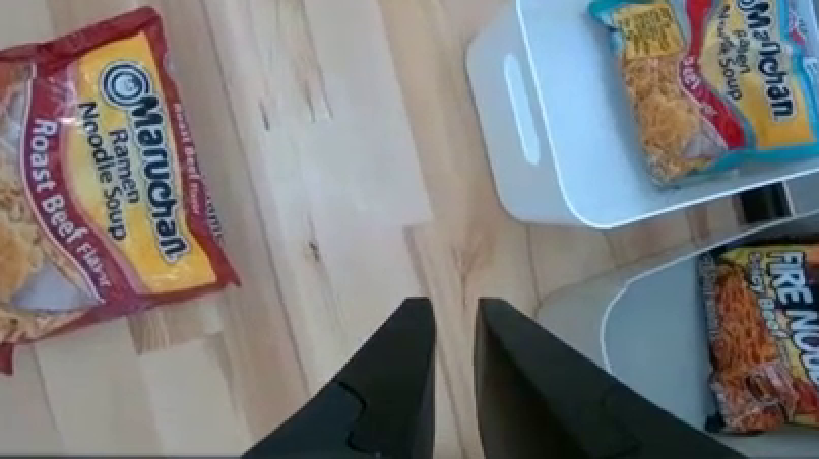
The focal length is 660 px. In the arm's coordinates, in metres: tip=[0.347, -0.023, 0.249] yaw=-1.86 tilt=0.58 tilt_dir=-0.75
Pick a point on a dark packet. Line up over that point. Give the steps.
Dark packet: pixel (813, 332)
Where the gripper would land: (281, 320)
Offset right in the image ≈ 0.294 m
Offset up in the image ≈ -0.006 m
Image right, in the arm's axes = (cos(yaw), sin(yaw)) = (cos(-1.86), sin(-1.86)) = (-0.285, -0.958)
Image up, in the arm's axes = (-sin(yaw), cos(yaw)) = (0.958, -0.285)
Move = offset right × image right + offset up × image up = 0.294 × (-0.285, -0.958) + (-0.006) × (0.958, -0.285) = (-0.090, -0.280) m
New position = tip + move = (0.347, -0.023) + (-0.090, -0.280) = (0.257, -0.303) m
Distance to move = √((-0.090)² + (-0.280)²) = 0.294 m
Lined up to begin with (within 0.02 m)? 0.294 ≥ 0.02, so no
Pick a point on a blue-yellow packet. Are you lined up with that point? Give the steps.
Blue-yellow packet: pixel (722, 47)
Where the gripper would land: (281, 320)
Offset right in the image ≈ 0.243 m
Offset up in the image ≈ 0.158 m
Image right, in the arm's axes = (cos(yaw), sin(yaw)) = (cos(-1.86), sin(-1.86)) = (-0.285, -0.958)
Image up, in the arm's axes = (-sin(yaw), cos(yaw)) = (0.958, -0.285)
Move = offset right × image right + offset up × image up = 0.243 × (-0.285, -0.958) + 0.158 × (0.958, -0.285) = (0.082, -0.278) m
New position = tip + move = (0.347, -0.023) + (0.082, -0.278) = (0.429, -0.301) m
Distance to move = √(0.082² + (-0.278)²) = 0.290 m
Lined up (within 0.02 m)? 0.290 ≥ 0.02, so no
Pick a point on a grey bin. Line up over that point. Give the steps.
Grey bin: pixel (649, 323)
Where the gripper would land: (281, 320)
Offset right in the image ≈ 0.235 m
Offset up in the image ≈ -0.002 m
Image right, in the arm's axes = (cos(yaw), sin(yaw)) = (cos(-1.86), sin(-1.86)) = (-0.285, -0.958)
Image up, in the arm's axes = (-sin(yaw), cos(yaw)) = (0.958, -0.285)
Move = offset right × image right + offset up × image up = 0.235 × (-0.285, -0.958) + (-0.002) × (0.958, -0.285) = (-0.069, -0.225) m
New position = tip + move = (0.347, -0.023) + (-0.069, -0.225) = (0.278, -0.248) m
Distance to move = √((-0.069)² + (-0.225)²) = 0.235 m
Lined up to begin with (within 0.02 m)? 0.235 ≥ 0.02, so no
